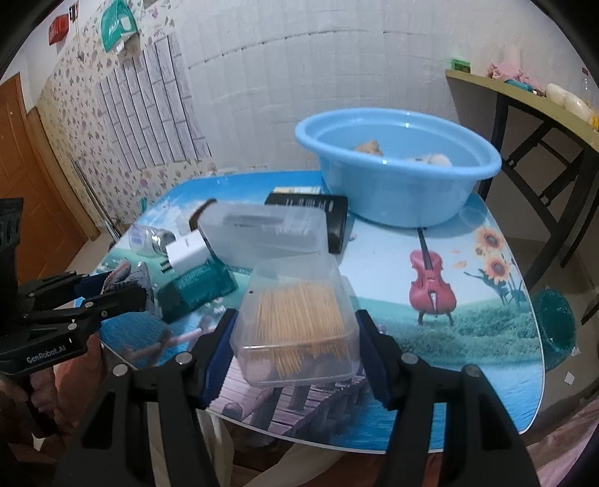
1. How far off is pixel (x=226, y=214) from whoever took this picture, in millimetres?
The depth is 194 millimetres.
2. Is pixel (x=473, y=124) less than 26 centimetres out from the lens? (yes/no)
No
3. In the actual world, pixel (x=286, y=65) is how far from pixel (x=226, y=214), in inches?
26.1 inches or so.
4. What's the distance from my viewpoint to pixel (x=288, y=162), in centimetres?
Its depth is about 82.1 centimetres.
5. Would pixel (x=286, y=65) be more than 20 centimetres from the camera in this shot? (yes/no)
Yes
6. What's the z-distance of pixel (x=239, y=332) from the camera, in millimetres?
About 104 millimetres.
